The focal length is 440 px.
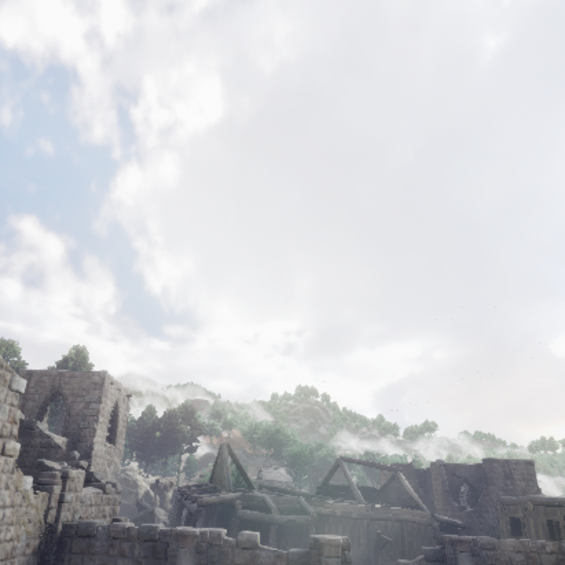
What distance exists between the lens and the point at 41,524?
13642mm

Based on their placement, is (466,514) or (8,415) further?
(466,514)

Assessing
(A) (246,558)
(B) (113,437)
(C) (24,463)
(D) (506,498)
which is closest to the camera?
(A) (246,558)

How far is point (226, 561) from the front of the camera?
13754 mm

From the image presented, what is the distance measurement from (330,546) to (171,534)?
5.25 metres

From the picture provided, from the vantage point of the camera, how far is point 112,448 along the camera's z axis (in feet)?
95.0

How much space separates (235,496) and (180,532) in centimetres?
1185

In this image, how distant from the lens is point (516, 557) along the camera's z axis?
17.8m

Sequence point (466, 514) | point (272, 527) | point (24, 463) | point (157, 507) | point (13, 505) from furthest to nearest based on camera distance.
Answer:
point (157, 507) > point (466, 514) > point (272, 527) > point (24, 463) > point (13, 505)

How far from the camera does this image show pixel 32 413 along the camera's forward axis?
26605 millimetres

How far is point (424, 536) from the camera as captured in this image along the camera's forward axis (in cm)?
2901

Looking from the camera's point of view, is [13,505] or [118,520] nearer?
[13,505]

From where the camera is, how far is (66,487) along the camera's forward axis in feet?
48.5

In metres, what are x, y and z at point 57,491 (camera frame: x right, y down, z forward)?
(-8.03, 7.46, 14.44)

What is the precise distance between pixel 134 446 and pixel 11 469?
58.9m

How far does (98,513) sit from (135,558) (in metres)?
4.83

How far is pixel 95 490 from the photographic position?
58.5 ft

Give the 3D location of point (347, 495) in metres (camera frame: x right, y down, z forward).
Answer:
(5.28, 18.27, 36.92)

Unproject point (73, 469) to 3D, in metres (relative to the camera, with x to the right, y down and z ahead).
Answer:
(-8.21, 7.37, 16.03)

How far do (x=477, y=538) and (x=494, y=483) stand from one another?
68.1 ft

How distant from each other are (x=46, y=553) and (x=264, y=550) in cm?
748

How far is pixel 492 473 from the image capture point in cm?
3642
